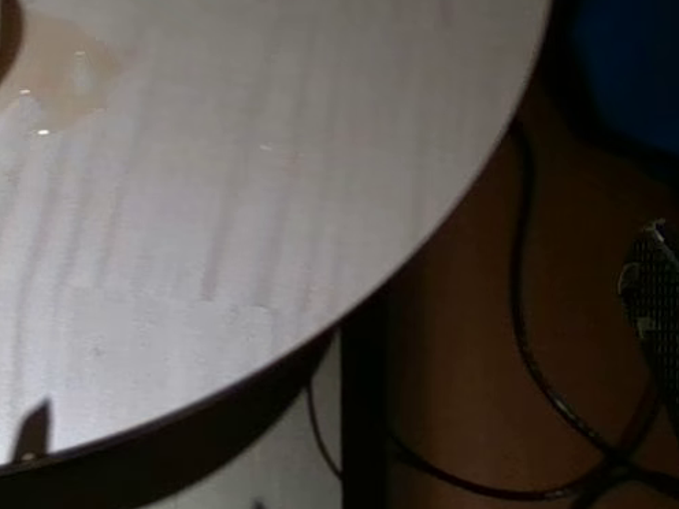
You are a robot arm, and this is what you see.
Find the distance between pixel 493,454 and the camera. 65.0 centimetres
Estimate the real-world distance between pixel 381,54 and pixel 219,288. 12.2 centimetres
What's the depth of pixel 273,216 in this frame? 32.5 centimetres
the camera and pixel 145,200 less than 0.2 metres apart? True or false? False
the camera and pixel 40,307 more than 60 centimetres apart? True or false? False
